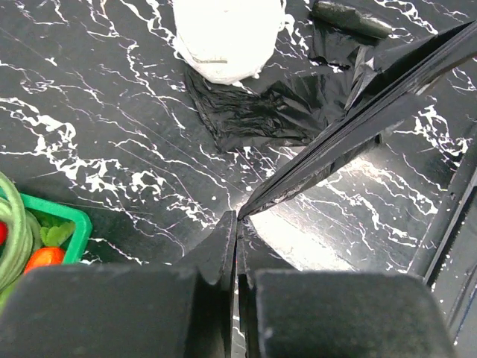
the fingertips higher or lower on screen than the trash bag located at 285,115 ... lower
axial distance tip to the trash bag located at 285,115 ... 10 in
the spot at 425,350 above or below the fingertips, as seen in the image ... below
